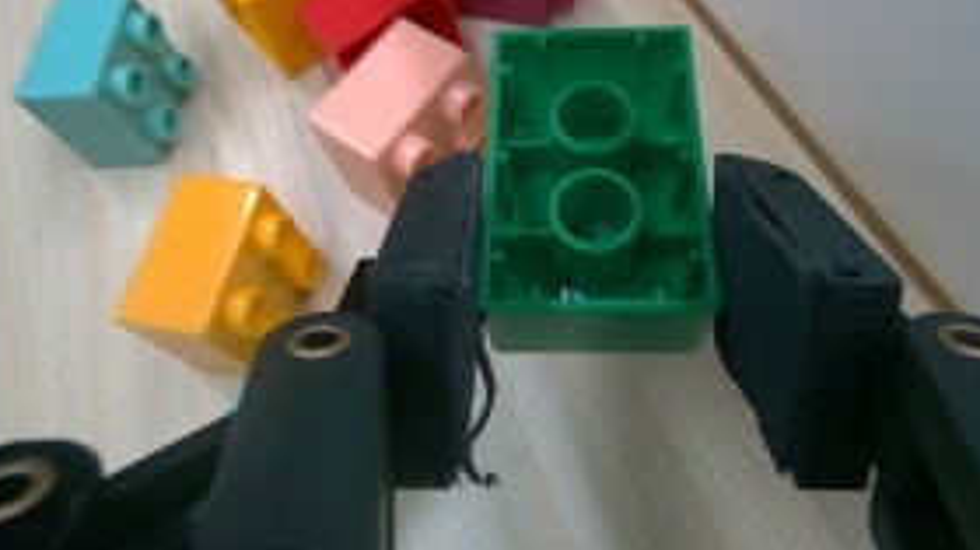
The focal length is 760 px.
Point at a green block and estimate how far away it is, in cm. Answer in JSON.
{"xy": [596, 257], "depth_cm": 9.3}
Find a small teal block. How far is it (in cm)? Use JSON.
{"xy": [106, 82], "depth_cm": 17.1}
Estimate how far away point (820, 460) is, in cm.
7.7
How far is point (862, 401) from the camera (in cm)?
7.4
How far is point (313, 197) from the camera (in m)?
0.184
